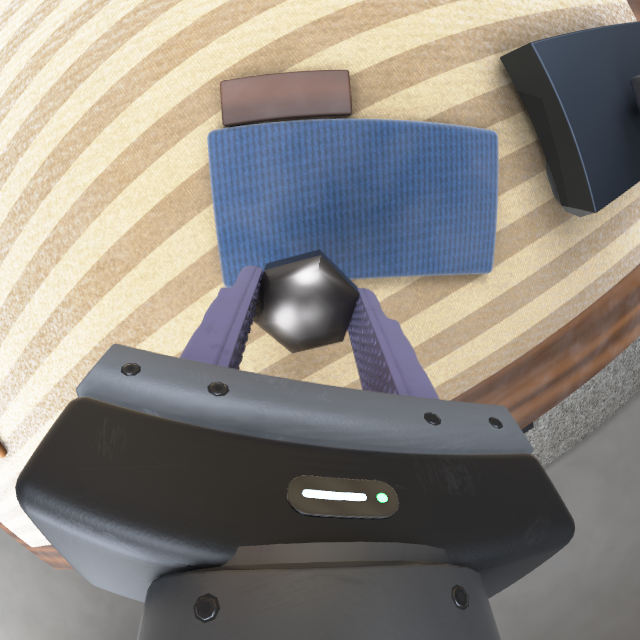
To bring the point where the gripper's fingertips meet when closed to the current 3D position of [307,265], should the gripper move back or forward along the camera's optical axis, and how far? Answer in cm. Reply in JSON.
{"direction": "back", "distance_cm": 2.4}

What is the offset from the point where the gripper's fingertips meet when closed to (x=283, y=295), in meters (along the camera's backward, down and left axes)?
(0.024, 0.001, 0.010)

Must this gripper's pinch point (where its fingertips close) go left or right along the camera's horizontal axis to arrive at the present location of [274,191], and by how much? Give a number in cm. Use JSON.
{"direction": "left", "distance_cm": 2.3}

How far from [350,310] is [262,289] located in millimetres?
47

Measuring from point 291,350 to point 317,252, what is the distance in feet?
0.184

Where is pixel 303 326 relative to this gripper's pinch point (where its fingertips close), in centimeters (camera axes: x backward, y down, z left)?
(1.6, 1.7, 0.1)

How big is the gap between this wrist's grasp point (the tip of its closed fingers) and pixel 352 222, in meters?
0.075

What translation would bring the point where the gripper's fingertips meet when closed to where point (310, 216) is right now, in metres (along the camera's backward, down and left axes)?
(-0.036, -0.059, -0.001)

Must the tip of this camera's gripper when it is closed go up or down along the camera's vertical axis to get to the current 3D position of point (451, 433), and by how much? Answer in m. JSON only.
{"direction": "down", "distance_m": 0.040}

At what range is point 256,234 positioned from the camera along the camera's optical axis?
0.224 metres

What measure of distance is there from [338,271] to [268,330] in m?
0.049

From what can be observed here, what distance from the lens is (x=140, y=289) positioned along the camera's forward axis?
24.6cm

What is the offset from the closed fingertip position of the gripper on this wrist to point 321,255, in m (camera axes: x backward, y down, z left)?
(0.022, -0.019, -0.009)

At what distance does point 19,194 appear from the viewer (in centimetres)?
19.8

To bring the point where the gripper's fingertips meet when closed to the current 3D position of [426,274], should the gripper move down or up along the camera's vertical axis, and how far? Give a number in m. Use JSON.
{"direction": "up", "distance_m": 0.022}

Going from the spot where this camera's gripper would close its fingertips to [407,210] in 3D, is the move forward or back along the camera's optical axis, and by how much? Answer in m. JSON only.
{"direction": "forward", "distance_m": 0.037}

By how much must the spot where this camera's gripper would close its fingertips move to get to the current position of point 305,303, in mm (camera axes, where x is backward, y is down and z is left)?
(22, 5, -1)

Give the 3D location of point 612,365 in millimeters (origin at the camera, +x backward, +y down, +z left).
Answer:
(-1273, 248, -1595)

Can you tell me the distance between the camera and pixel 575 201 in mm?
202

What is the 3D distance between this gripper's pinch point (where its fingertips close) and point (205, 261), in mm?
103
